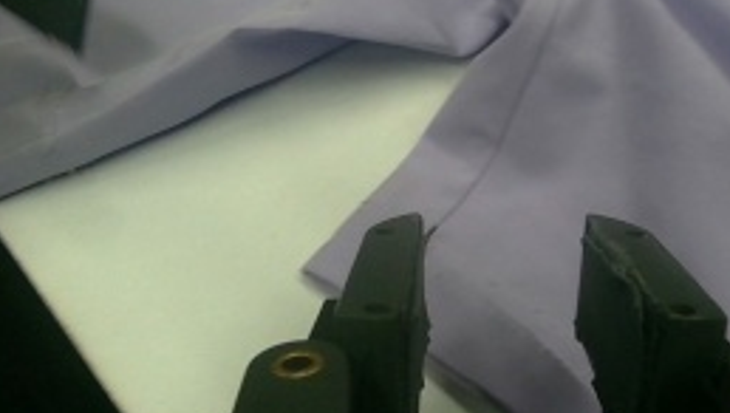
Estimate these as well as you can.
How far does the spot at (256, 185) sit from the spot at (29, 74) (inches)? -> 3.2 inches
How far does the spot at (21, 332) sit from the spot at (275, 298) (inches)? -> 2.2 inches
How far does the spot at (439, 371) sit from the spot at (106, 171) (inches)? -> 3.8 inches
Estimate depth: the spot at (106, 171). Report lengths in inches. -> 6.3 inches
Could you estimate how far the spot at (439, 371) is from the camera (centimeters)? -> 11.5 centimeters
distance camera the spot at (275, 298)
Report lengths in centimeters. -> 13.0 centimeters
